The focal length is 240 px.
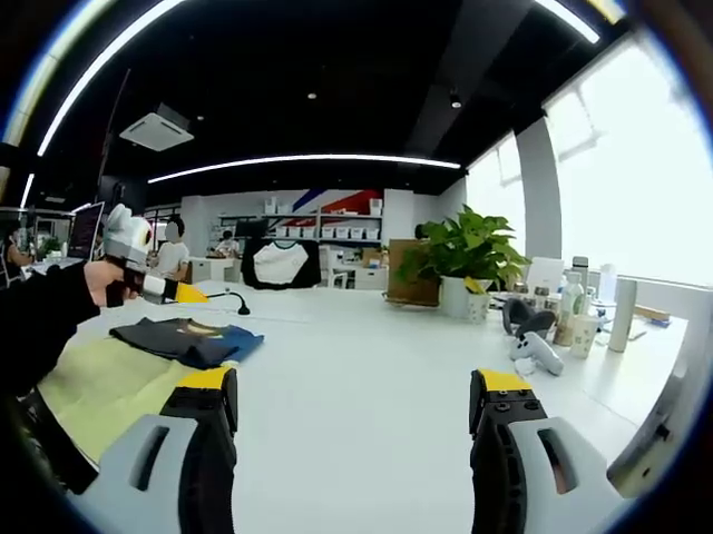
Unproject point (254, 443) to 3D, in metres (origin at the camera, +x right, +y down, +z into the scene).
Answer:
(-0.098, 0.176, 0.167)

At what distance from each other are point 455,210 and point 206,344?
4857mm

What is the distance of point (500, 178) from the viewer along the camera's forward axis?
2.724 metres

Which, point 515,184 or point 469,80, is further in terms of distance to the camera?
point 515,184

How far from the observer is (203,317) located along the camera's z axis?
0.542m

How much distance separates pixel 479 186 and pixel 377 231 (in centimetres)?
249.0

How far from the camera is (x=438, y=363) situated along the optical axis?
0.378m

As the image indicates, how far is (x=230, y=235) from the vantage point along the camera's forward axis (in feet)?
14.237

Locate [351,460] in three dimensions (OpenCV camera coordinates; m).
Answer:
(-0.002, 0.180, 0.162)

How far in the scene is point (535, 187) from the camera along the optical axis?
6.321 feet

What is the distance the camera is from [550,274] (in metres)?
0.778

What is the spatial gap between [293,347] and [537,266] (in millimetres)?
959

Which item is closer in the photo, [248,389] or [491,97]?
[248,389]

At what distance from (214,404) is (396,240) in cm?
90.4

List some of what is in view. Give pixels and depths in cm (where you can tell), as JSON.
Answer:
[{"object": "template", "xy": [100, 384]}, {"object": "garment", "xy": [189, 337], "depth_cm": 38.0}, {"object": "white table", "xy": [368, 367], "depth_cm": 36.7}]

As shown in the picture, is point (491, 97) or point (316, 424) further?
point (491, 97)

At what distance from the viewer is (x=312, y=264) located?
1.280 m

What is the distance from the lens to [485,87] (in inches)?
63.98
